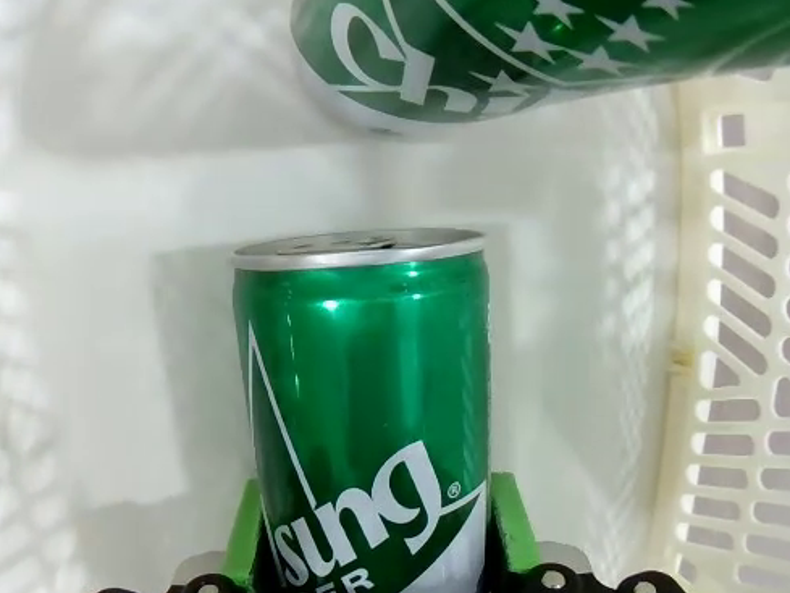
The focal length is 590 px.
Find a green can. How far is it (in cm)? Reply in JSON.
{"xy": [361, 406], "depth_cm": 9.8}
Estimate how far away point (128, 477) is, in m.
0.142
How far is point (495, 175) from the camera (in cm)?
15.1
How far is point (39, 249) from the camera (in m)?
0.123
